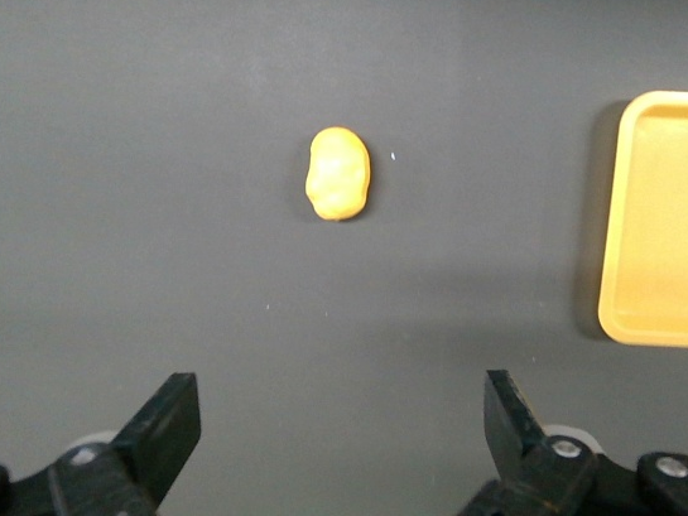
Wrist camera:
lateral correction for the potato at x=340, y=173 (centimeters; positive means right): -2.4
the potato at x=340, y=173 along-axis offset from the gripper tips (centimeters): 33.8
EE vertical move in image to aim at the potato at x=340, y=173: up
